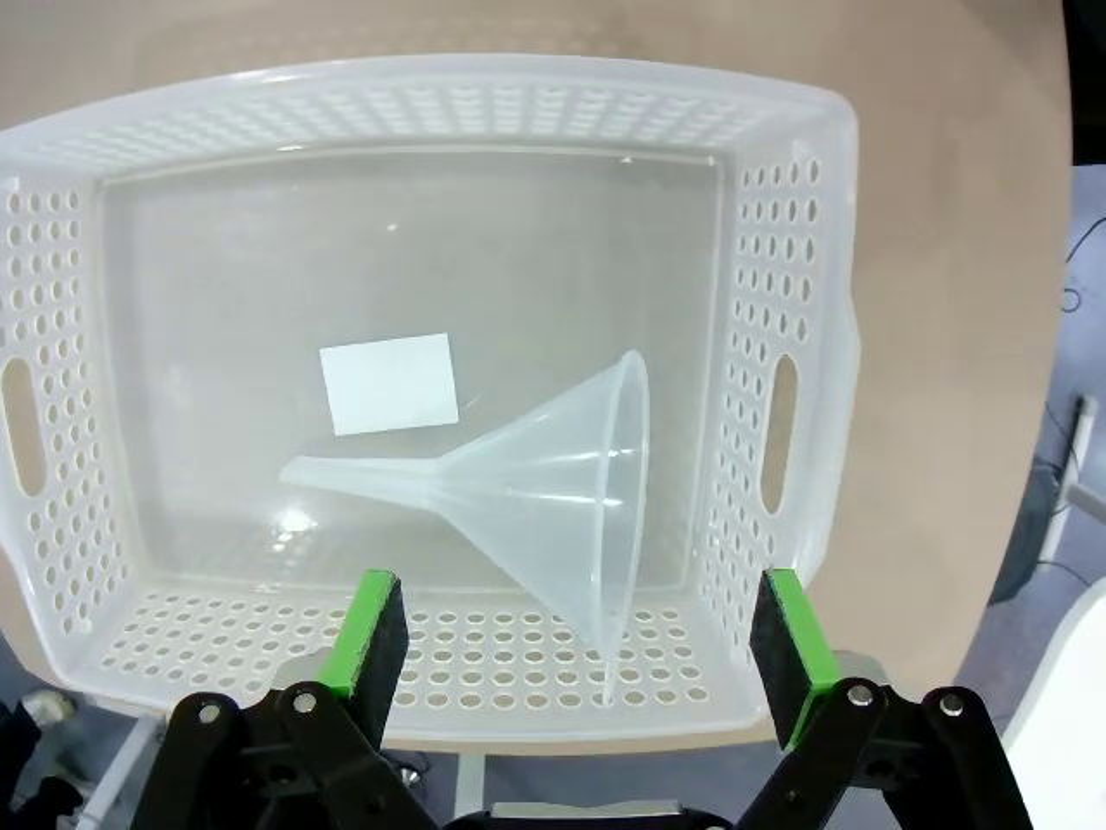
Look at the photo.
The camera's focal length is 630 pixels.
Input: The white label — how wide is it in reality?
[1] 3.5 centimeters [2] 1.4 centimeters [3] 2.2 centimeters [4] 5.6 centimeters
Output: [1] 3.5 centimeters
Input: The funnel seen at [555, 491] from the white label seen at [389, 383], distance?
[1] 7.7 centimeters [2] 19.4 centimeters [3] 4.9 centimeters [4] 12.2 centimeters
Output: [1] 7.7 centimeters
